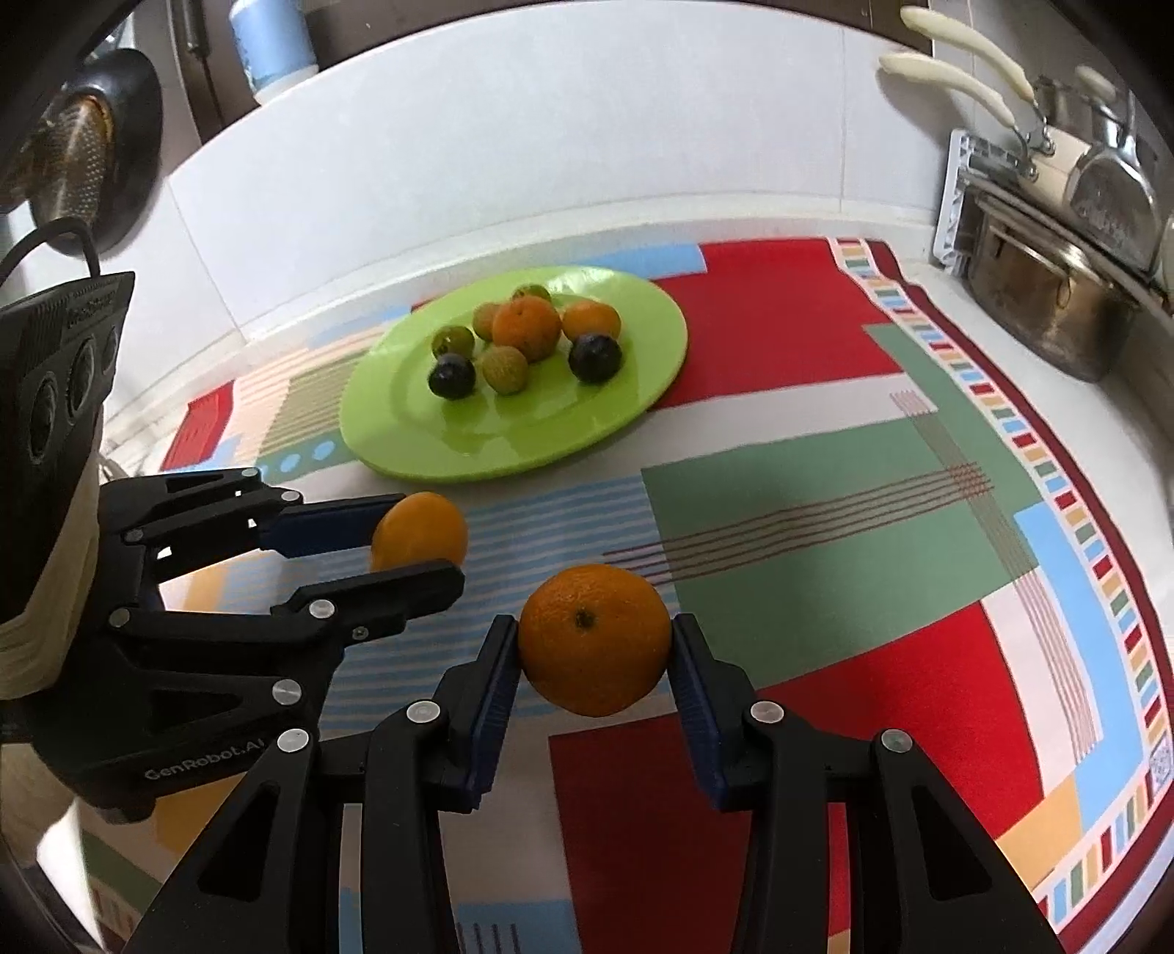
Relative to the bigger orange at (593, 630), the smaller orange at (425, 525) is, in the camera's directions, 0.053m to the left, 0.023m up and 0.034m forward.
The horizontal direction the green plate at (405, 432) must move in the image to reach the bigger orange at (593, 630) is right.
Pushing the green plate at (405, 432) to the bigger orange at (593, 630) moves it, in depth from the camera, closer
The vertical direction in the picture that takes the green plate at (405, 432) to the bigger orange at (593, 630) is down.
